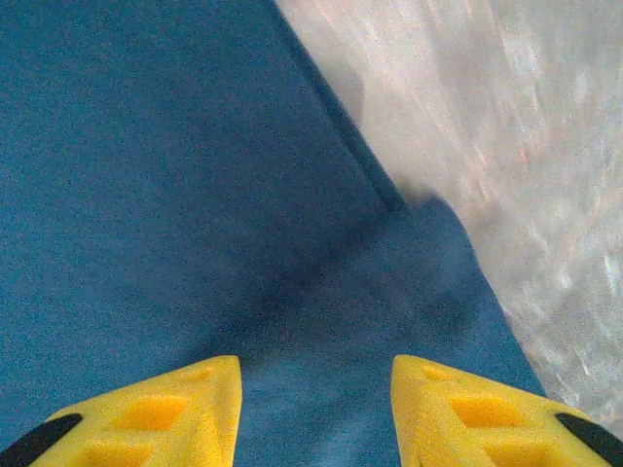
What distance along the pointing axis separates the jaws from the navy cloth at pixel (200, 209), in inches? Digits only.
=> 0.8
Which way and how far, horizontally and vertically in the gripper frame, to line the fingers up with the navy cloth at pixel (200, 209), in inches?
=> 1.2 left, 1.4 up
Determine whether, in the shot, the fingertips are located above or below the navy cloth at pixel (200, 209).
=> below
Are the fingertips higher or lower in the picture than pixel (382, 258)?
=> lower
